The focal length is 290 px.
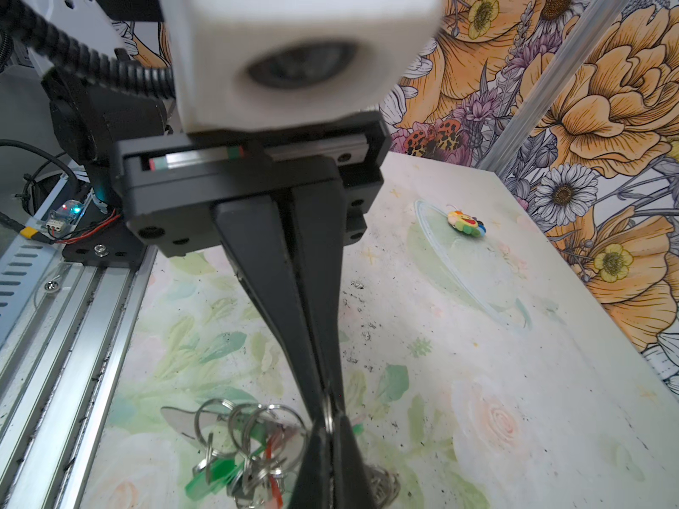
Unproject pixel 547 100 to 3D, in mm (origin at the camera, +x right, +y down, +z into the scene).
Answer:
(473, -327, 684)

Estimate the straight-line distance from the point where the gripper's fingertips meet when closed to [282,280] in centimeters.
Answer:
4.9

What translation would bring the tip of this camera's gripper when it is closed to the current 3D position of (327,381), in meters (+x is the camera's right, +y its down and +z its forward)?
(0.000, -0.013, 0.007)

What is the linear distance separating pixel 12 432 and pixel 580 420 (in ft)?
1.838

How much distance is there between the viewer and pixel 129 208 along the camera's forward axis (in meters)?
0.088

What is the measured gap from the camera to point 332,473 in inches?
2.54

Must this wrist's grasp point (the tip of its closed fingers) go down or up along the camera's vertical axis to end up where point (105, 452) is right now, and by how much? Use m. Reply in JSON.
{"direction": "down", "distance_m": 0.085}

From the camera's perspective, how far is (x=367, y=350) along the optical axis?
1.055 feet

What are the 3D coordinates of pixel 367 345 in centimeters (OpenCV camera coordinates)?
(3.2, 10.0, 32.6)

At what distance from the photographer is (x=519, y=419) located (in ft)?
1.058

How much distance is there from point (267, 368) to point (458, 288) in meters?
0.303

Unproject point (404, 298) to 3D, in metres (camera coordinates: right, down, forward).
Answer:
(0.088, 0.058, 0.390)

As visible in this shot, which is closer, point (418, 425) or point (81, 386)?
point (81, 386)

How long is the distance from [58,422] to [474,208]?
672mm

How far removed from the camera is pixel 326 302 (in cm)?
10.1

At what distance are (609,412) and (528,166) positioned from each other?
540 mm

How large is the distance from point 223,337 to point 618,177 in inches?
28.33

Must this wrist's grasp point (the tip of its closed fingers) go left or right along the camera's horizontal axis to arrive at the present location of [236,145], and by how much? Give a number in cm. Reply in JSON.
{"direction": "left", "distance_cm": 3.3}

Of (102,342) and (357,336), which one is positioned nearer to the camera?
(102,342)

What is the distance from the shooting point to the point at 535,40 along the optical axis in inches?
24.28

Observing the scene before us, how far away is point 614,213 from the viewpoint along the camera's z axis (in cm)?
55.1

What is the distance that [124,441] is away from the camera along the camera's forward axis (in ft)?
0.690

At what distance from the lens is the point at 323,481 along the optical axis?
0.202 feet

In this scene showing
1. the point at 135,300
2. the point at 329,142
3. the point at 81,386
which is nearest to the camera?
the point at 329,142

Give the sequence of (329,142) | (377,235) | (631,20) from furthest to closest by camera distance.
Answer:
(631,20) > (377,235) > (329,142)

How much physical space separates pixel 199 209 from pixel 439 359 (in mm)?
327
